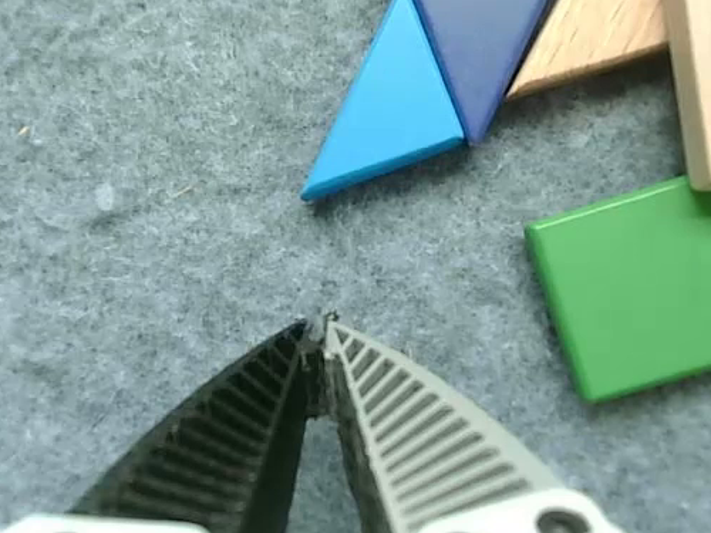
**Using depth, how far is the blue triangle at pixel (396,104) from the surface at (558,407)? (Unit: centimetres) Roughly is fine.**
7

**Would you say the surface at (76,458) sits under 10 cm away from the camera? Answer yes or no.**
no

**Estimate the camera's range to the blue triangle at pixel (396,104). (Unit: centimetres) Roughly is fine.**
12

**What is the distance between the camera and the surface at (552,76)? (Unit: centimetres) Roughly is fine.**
12

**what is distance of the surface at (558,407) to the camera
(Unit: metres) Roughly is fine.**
0.13

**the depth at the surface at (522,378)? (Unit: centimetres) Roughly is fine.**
13

